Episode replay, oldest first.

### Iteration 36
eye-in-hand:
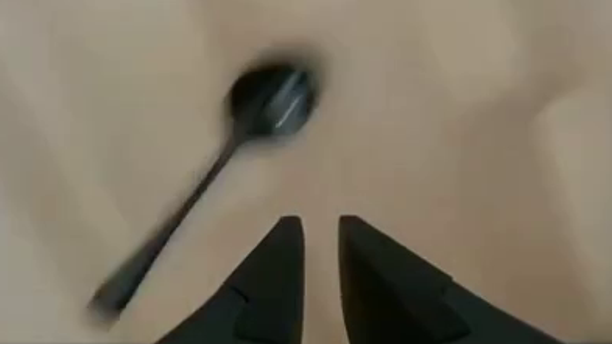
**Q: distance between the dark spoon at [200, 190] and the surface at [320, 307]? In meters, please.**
approximately 0.093 metres

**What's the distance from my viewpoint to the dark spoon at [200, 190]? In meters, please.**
approximately 0.253 metres


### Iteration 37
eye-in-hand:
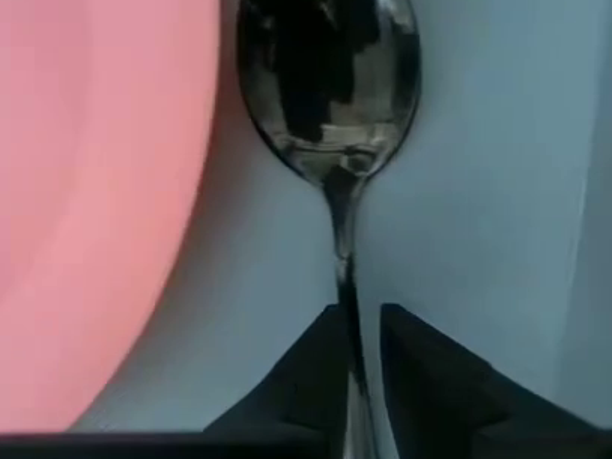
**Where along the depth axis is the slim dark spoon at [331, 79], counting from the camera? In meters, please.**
approximately 0.103 metres

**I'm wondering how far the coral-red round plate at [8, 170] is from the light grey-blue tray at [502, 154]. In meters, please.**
approximately 0.126 metres

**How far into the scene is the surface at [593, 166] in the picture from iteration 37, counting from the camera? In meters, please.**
approximately 0.100 metres

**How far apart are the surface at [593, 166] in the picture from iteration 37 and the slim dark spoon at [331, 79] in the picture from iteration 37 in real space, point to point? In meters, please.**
approximately 0.058 metres


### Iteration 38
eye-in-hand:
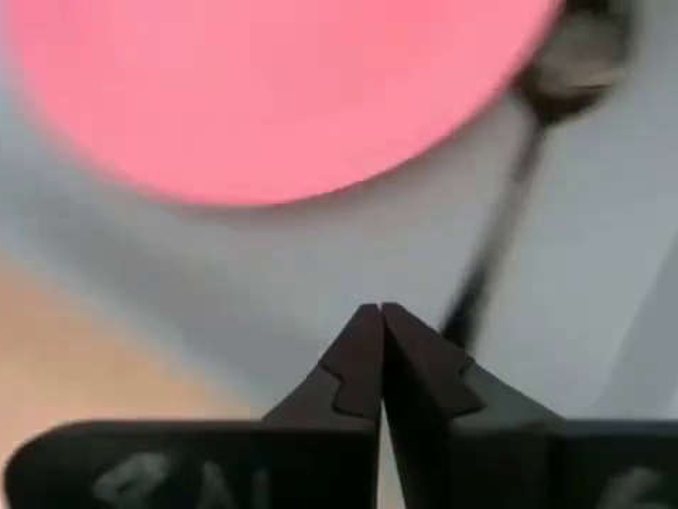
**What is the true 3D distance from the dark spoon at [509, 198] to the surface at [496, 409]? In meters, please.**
approximately 0.126 metres

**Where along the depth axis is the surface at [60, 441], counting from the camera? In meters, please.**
approximately 0.033 metres

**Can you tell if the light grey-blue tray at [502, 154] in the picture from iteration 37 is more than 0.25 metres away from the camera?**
no

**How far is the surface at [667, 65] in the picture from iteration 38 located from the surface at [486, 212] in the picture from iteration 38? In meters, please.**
approximately 0.086 metres

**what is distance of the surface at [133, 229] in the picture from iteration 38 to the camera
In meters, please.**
approximately 0.198 metres

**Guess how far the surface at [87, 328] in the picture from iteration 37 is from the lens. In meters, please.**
approximately 0.114 metres

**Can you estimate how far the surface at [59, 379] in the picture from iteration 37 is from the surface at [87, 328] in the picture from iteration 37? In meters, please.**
approximately 0.015 metres

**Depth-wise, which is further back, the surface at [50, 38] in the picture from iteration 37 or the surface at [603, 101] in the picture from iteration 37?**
the surface at [50, 38] in the picture from iteration 37

